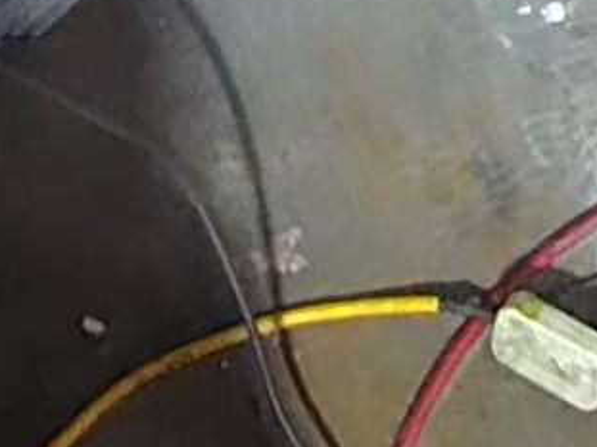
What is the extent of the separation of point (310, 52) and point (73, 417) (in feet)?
0.985

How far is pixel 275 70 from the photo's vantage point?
0.840 metres

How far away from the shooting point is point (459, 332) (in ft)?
2.517

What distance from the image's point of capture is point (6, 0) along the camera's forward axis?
1.934 feet

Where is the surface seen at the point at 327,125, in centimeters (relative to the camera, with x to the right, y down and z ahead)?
(2.1, -7.0, 82.7)

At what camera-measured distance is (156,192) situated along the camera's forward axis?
0.824 meters

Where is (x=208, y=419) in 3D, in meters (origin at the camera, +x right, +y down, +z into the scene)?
(-0.059, 0.130, 0.786)

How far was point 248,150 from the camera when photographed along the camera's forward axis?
0.828m

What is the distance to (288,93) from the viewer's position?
835 millimetres

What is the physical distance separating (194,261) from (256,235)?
46 millimetres

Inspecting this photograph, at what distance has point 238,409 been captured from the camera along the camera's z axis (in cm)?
78.4

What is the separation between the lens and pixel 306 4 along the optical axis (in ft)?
2.781

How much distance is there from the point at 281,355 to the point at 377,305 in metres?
0.072

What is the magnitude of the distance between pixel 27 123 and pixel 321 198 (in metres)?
0.211

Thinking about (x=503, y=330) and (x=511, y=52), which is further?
(x=511, y=52)

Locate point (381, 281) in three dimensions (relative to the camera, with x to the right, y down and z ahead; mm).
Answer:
(56, 39, 786)

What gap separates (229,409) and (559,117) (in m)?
0.303

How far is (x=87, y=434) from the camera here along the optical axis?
792 mm

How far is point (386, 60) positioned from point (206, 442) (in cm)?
29.4
